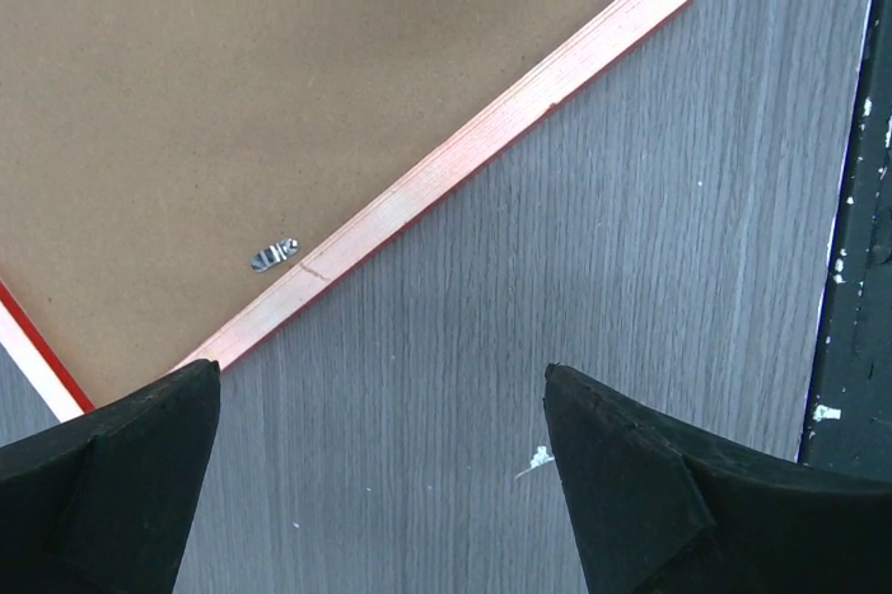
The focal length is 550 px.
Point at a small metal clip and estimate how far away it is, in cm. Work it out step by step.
Pixel: (280, 251)
Edges: (251, 267), (297, 242)
Size in the image = sqrt((297 - 251)**2 + (267 - 242)**2) = 52 px
Physical size ~ 2.5 cm
Distance from the camera = focal length * physical size / size in the image = 550 * 2.5 / 52 = 26.4 cm
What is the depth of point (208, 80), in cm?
24.4
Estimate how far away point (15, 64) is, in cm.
26.6
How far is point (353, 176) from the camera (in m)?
0.236
